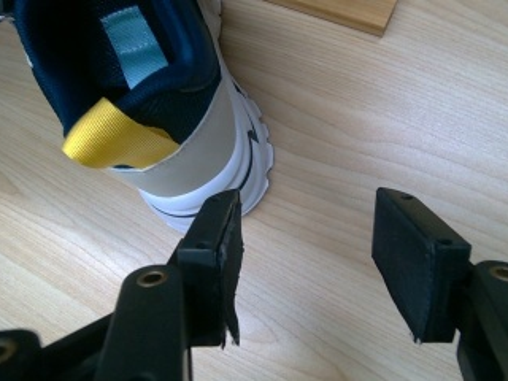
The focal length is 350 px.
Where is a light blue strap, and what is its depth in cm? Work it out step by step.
Pixel: (132, 38)
Endpoints: (116, 53), (153, 35)
Span in pixels = √((153 − 116)² + (53 − 35)²) = 41 px
True span ≈ 1.9 cm
Distance from the camera = focal length × true span ÷ span in pixels = 350 × 1.9 ÷ 41 = 16.2 cm
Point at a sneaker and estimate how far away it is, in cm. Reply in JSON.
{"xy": [157, 115], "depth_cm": 11.8}
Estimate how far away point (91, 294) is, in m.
0.207
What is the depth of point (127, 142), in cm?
10.6
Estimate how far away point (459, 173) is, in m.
0.187
